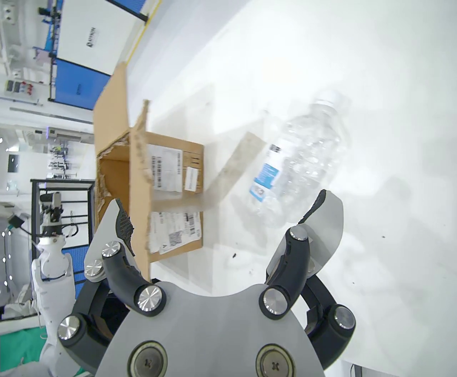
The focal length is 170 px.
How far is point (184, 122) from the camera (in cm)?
46.7
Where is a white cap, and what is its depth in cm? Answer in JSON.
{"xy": [327, 97], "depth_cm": 19.4}
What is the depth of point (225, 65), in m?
0.358
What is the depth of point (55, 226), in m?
0.533
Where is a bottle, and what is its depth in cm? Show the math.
Location: (304, 159)
Endpoints: (275, 141), (330, 179)
Apparent size = √((330 − 275)² + (179 − 141)²) = 67 px
Actual size ≈ 8.9 cm
Depth = focal length × actual size / apparent size = 170 × 8.9 / 67 = 22.6 cm
